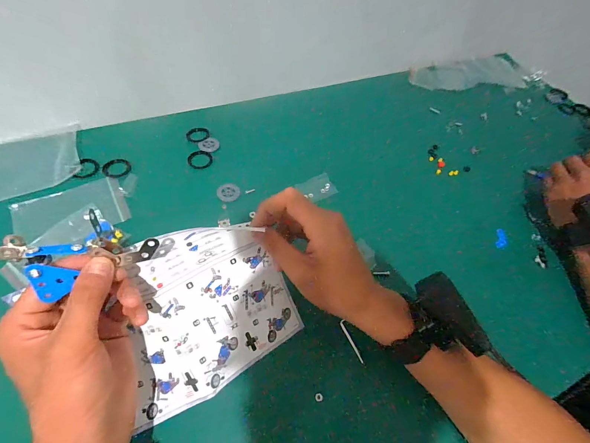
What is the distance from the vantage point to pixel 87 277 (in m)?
0.19

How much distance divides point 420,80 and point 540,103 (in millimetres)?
285

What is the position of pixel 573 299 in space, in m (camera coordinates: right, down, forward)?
(0.374, 0.104, 0.385)

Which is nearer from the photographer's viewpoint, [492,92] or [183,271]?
[183,271]

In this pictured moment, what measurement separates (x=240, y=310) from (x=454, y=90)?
0.59 meters

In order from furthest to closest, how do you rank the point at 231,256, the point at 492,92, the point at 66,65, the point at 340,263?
the point at 492,92
the point at 66,65
the point at 231,256
the point at 340,263

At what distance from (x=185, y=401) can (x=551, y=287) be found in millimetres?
497

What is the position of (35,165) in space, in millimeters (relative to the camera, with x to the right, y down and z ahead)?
(-376, -81, 416)

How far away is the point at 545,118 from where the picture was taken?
0.65m

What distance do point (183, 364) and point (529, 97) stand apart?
800 mm

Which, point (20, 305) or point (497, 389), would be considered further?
point (497, 389)

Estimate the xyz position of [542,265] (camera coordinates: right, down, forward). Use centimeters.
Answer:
(35.7, 6.3, 41.4)

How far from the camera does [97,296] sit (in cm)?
18.9

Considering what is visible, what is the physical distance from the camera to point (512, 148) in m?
0.55

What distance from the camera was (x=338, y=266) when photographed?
0.847 ft

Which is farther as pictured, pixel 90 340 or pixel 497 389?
pixel 497 389

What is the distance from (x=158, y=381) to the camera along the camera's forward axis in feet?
0.91

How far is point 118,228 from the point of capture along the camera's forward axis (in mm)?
376

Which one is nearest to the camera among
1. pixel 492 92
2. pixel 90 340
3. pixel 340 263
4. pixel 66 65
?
pixel 90 340

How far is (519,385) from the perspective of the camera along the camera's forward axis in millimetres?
273

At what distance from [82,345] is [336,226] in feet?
0.65

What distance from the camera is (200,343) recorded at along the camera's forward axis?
27.6 centimetres

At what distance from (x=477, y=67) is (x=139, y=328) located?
76.4 cm
